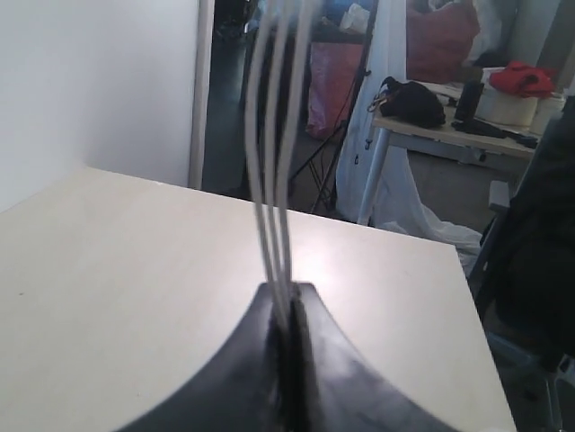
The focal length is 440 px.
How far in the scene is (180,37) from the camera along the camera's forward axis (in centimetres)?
110.3

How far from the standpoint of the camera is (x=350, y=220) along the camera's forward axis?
222.4 cm

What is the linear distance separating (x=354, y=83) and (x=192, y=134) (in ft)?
3.64

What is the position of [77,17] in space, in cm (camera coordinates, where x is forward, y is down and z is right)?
(70.8, -28.2, -33.0)

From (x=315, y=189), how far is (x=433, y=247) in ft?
6.07

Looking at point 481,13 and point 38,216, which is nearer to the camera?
point 38,216

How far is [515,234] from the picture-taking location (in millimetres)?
1117

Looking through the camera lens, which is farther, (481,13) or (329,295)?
(481,13)

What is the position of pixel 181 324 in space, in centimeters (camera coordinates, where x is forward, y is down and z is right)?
(49.6, 14.4, -11.6)

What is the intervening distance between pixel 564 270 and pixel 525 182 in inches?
13.93

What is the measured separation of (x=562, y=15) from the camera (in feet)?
10.11

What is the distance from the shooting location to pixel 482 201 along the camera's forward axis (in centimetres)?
275.0

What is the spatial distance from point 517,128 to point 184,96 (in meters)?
1.21

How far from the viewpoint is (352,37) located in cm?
310.2

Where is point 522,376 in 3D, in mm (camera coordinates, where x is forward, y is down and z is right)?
(1277, 516, 675)

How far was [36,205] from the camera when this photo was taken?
676 millimetres

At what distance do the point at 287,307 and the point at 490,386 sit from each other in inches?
18.89

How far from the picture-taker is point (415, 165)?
3191 mm

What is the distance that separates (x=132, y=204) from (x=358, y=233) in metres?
0.38

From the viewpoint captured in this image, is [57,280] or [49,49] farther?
[49,49]

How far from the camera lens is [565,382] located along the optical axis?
1314 millimetres

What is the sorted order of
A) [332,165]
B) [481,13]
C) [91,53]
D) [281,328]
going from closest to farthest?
1. [281,328]
2. [91,53]
3. [332,165]
4. [481,13]

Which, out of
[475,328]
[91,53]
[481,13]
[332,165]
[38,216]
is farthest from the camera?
[481,13]
